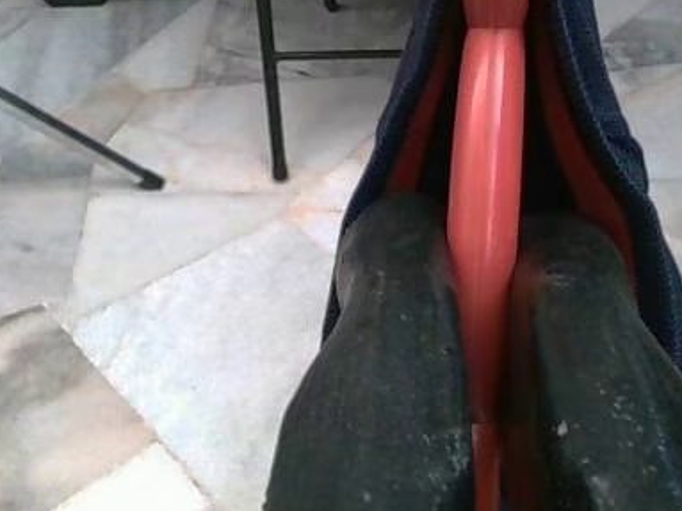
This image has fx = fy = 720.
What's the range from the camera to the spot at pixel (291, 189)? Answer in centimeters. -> 103.0 cm
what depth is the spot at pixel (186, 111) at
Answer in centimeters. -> 115.0 cm
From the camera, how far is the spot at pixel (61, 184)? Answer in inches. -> 43.4 in
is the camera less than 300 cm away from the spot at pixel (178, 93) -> yes
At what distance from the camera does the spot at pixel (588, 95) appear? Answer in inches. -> 3.7 in
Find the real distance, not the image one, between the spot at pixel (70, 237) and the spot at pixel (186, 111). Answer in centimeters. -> 26.5 cm
